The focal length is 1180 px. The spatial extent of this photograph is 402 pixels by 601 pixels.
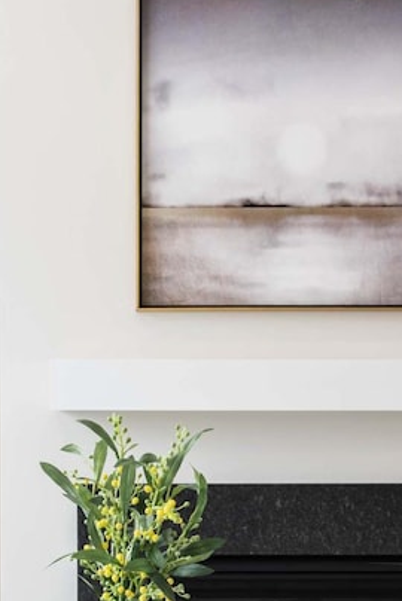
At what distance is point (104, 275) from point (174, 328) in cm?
24

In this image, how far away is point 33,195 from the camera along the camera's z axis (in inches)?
128

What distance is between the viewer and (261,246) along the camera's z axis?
3270mm

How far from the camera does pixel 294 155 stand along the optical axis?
3.30 m

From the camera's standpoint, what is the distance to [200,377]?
3115 mm

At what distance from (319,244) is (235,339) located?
344 mm

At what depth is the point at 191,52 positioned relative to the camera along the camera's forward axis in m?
3.30

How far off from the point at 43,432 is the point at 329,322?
2.77 ft

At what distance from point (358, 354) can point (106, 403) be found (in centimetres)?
71

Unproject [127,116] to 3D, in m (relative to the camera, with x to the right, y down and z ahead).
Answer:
(-0.21, -0.50, 3.28)

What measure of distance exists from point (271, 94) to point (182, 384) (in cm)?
84

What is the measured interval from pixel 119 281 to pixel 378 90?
2.89ft

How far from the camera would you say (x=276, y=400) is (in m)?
3.12

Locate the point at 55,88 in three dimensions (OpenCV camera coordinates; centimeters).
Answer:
(-40, -58, 328)

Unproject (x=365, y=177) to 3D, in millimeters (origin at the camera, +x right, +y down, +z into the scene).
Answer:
(446, -332, 3304)

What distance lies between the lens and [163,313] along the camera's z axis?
325cm

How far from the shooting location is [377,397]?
124 inches

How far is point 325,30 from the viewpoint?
10.9 ft
